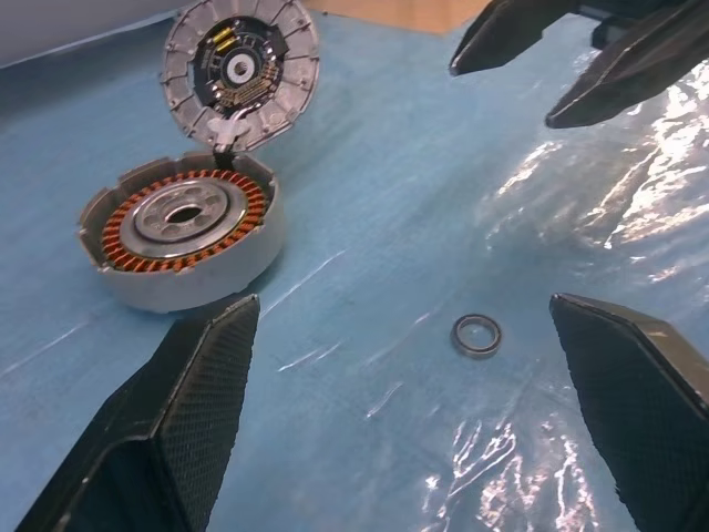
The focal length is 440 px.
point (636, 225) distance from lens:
9.0 in
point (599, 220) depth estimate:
9.3 in
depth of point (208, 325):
3.2 in
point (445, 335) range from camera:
7.5 in
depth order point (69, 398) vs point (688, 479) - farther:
point (69, 398)
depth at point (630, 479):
3.0 in
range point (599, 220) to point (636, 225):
0.7 in
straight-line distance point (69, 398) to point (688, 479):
8.1 in
